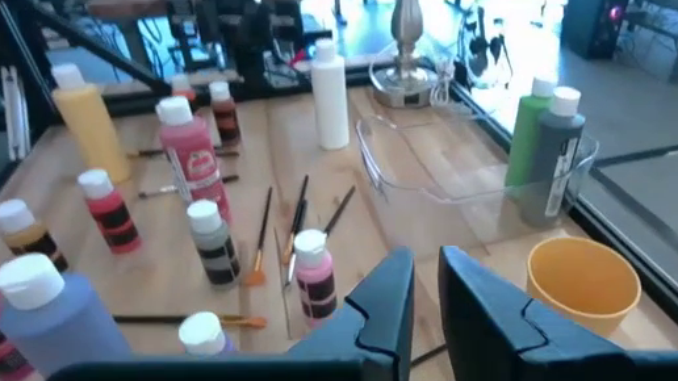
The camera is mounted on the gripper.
The distance between the lens and the blue bottle at (58, 323) is 254 millimeters.
The physical width of the grey bottle at (209, 229) comes out to 32 millimeters.
When the white cap at (29, 281) and the green paint bottle at (534, 104) are compared by camera distance, the farther is the green paint bottle.
In this image, the depth of the orange cup is roughly 358 millimeters.
The actual distance between the orange cup at (584, 281) and the blue bottle at (58, 323) is close to 376 millimeters.
